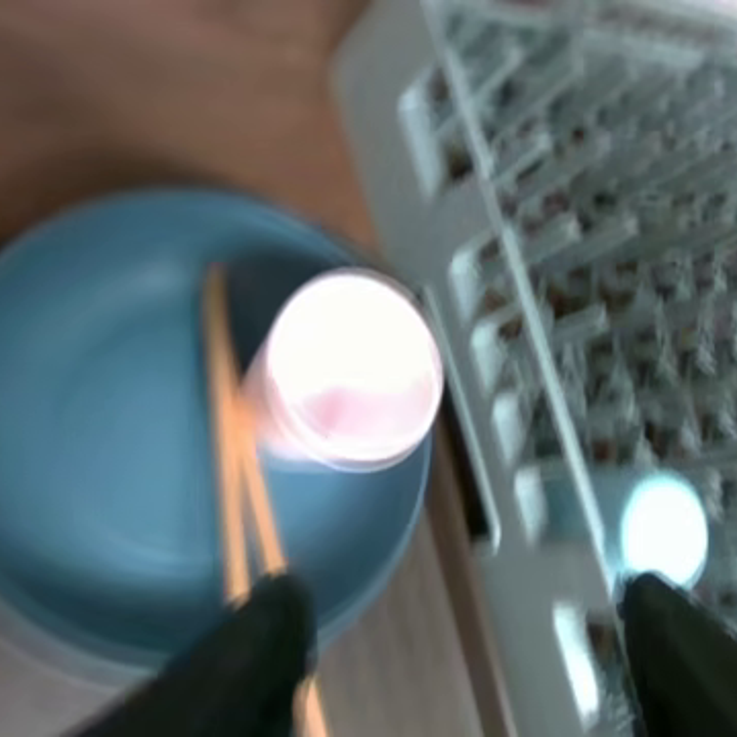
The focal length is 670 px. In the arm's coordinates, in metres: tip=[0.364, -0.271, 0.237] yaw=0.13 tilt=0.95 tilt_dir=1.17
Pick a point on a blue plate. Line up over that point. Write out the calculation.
Blue plate: pixel (58, 412)
Where the gripper would land: (134, 591)
Error right in the picture ≈ -0.040 m
Error up in the picture ≈ 0.073 m
Picture right, in the arm's axes = (cos(yaw), sin(yaw)) = (cos(0.13), sin(0.13)) = (0.992, 0.130)
Picture up, in the arm's axes = (-sin(yaw), cos(yaw)) = (-0.130, 0.992)
Move = error right * picture right + error up * picture up = -0.040 * (0.992, 0.130) + 0.073 * (-0.130, 0.992) = (-0.049, 0.067) m
Goal = tip + move = (0.364, -0.271) + (-0.049, 0.067) = (0.315, -0.204) m
Distance to move = sqrt((-0.049)^2 + 0.067^2) = 0.083 m
Already lined up (within 0.02 m)? 0.083 >= 0.02, so no
